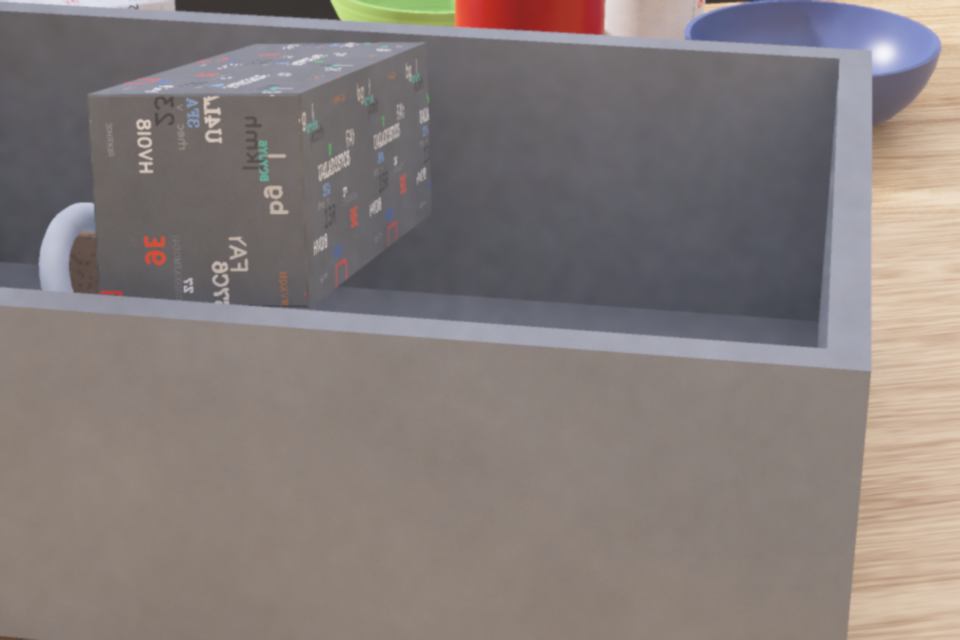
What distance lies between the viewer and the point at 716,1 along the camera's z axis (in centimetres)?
159.4

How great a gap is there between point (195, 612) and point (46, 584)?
5.0cm

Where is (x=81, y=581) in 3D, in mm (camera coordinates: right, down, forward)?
(-128, 84, 731)

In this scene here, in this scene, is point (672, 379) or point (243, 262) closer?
point (672, 379)

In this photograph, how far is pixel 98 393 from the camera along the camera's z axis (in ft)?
2.30

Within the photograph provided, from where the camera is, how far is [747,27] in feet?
4.08

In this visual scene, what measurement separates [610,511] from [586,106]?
291mm

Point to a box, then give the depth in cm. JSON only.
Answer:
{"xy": [259, 171], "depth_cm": 71.0}

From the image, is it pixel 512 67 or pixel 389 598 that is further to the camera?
pixel 512 67

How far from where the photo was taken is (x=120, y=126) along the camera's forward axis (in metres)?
0.71

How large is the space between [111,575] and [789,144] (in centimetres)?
35.6

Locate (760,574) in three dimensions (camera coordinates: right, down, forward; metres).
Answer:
(0.085, 0.077, 0.691)

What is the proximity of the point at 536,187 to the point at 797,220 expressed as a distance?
110 millimetres

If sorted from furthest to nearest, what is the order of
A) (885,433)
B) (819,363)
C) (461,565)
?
(885,433) > (461,565) > (819,363)

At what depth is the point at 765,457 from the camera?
0.67 meters

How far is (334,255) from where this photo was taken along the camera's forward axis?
74.8 cm

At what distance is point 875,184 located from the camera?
3.686ft

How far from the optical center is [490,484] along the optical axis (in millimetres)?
693
